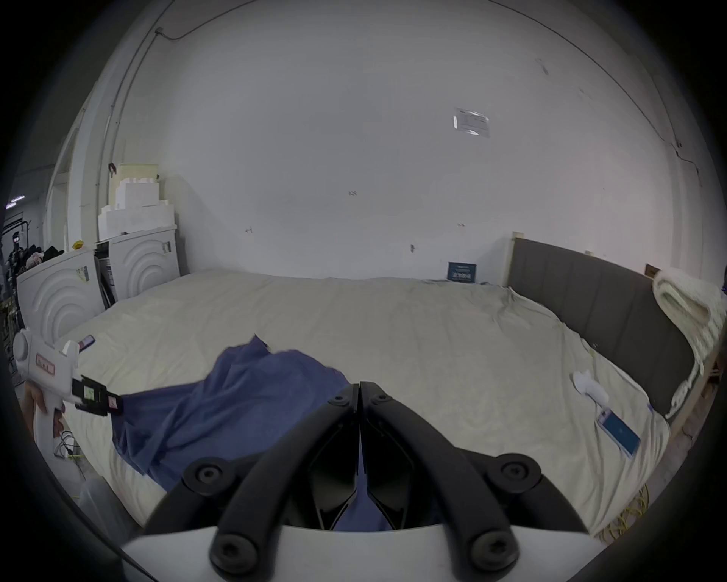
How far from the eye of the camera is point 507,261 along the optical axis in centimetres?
107.4

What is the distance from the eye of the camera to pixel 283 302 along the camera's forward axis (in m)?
0.791

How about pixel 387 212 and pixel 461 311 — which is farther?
pixel 387 212

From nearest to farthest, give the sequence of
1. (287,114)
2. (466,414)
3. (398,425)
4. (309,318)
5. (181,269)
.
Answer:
(398,425) < (466,414) < (309,318) < (287,114) < (181,269)

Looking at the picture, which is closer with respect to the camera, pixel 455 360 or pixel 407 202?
pixel 455 360

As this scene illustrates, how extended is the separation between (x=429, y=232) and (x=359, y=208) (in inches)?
15.84

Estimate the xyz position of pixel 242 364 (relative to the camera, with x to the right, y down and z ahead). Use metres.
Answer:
(-0.268, 0.161, 0.409)

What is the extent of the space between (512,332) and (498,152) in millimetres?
1039

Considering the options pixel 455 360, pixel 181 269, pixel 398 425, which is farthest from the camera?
pixel 181 269

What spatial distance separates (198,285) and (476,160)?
1.640m

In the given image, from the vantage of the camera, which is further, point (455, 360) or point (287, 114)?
point (287, 114)

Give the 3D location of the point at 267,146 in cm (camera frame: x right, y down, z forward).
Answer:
(-56.3, -84.9, 99.3)

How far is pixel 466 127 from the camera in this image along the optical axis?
0.891 m

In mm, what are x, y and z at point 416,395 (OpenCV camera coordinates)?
(104, 205, 387)

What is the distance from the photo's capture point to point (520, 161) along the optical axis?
915mm

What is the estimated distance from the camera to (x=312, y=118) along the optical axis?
93.0cm

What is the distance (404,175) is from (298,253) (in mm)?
734

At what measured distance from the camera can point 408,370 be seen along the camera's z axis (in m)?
0.457

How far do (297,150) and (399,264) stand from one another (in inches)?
34.31

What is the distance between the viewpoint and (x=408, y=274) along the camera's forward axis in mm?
1194

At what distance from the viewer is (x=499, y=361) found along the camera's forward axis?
0.465m

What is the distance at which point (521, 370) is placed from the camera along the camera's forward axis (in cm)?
42.2

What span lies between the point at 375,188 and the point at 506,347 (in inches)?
37.48
